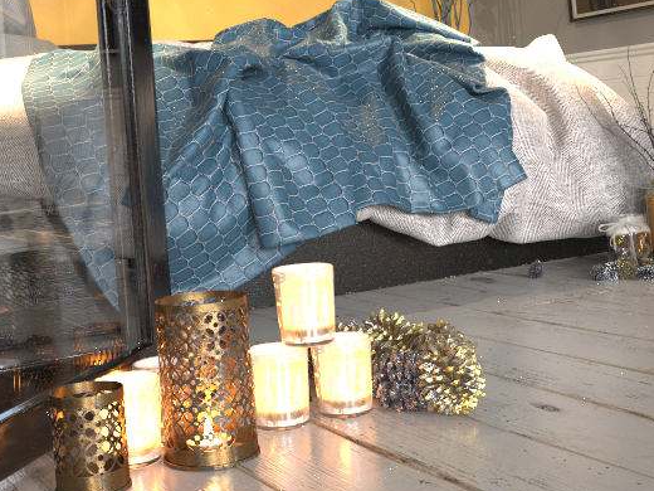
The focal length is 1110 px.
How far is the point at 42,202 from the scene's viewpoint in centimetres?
139

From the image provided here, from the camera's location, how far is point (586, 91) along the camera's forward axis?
2.76 metres

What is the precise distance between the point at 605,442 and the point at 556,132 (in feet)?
4.88

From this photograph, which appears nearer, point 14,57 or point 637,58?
point 14,57

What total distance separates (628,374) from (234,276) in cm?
91

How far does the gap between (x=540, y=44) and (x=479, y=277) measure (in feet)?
2.19

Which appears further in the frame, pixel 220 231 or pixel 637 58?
pixel 637 58

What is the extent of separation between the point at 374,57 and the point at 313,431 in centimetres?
136

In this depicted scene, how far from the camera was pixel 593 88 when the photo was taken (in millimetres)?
2795

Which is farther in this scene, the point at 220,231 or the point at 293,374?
the point at 220,231

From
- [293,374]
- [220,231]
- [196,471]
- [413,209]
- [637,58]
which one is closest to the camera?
[196,471]

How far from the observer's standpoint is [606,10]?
4473mm

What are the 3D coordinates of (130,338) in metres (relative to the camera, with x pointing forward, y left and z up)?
(1.63, 0.29, -0.13)

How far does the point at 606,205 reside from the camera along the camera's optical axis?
2.62 m

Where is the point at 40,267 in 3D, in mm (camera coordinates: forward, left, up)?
(1390, 357, -27)

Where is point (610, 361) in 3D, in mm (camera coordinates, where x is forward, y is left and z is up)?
(1696, -415, -167)

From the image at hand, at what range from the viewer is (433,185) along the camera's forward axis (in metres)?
2.46

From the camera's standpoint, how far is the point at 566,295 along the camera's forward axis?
231 cm

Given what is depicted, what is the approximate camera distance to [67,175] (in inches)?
57.5

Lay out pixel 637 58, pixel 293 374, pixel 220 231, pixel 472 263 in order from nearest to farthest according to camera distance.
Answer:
1. pixel 293 374
2. pixel 220 231
3. pixel 472 263
4. pixel 637 58

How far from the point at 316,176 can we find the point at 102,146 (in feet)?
2.63

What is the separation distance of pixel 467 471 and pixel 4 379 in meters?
0.53

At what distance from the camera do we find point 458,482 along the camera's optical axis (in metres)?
1.21
